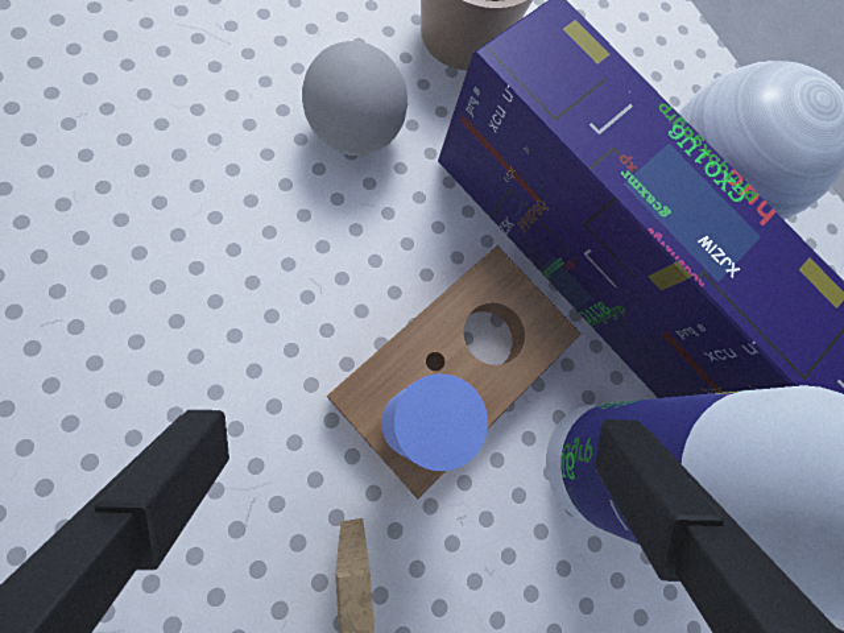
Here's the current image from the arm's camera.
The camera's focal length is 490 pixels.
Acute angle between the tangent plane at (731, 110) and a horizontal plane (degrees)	50°
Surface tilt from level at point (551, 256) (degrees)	90°
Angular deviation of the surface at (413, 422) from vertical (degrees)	90°
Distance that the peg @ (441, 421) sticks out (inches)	2 in
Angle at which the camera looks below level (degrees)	75°
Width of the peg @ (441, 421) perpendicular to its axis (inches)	1 in
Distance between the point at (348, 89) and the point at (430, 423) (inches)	5 in
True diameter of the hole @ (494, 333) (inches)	1 in
